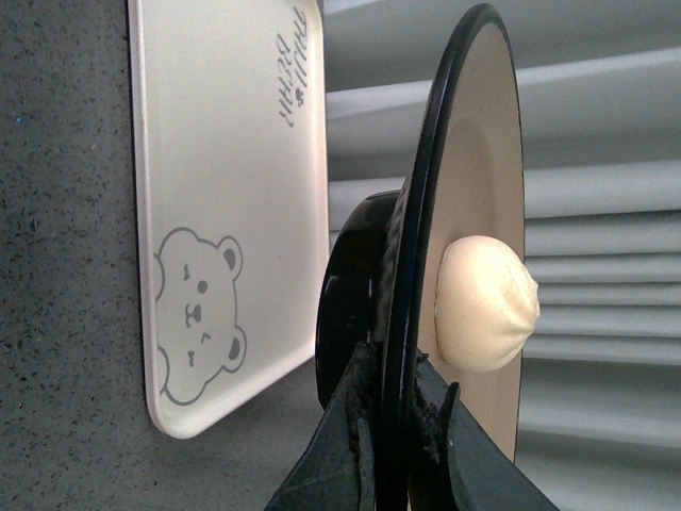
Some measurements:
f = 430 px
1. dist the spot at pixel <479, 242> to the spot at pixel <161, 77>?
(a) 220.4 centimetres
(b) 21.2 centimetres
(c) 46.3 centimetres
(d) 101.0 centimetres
b
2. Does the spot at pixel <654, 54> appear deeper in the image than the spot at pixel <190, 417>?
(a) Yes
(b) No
a
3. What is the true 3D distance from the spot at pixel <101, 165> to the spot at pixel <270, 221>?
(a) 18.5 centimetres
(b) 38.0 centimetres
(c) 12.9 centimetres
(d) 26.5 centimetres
a
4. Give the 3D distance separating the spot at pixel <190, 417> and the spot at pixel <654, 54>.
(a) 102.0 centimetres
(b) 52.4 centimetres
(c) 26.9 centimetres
b
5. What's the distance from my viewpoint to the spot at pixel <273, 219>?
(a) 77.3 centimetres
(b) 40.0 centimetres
b
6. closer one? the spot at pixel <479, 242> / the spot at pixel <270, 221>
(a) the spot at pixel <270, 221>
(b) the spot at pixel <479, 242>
b
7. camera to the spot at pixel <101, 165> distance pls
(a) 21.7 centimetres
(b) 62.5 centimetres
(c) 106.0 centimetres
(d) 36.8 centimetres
a
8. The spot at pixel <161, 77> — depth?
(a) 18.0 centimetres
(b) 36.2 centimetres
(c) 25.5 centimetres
c
